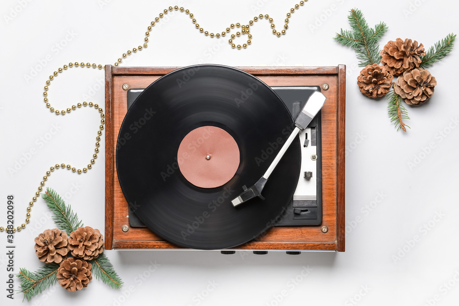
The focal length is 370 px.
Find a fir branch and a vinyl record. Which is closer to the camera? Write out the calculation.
Fir branch: at (362, 38), depth ≈ 67.4 cm
Vinyl record: at (163, 159), depth ≈ 59.9 cm
Comparison: 59.9 < 67.4
Closer to the camera: vinyl record
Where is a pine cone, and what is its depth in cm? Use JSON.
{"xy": [401, 55], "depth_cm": 66.2}
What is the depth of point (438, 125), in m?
0.686
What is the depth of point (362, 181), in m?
0.684
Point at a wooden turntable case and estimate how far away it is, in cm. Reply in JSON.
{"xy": [276, 232], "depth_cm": 61.9}
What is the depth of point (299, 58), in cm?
68.6
